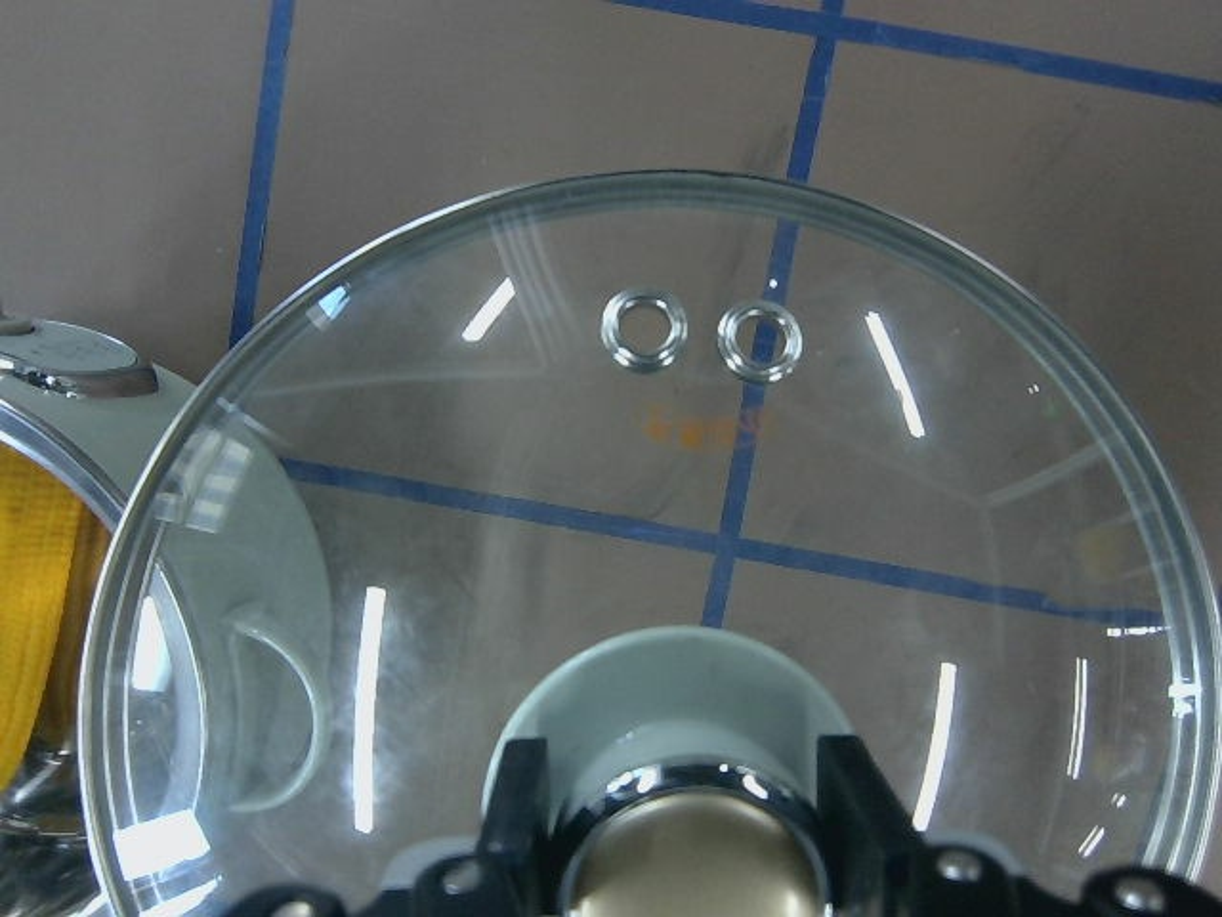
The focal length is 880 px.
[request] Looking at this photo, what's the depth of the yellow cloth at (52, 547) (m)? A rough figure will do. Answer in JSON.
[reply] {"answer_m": 0.35}
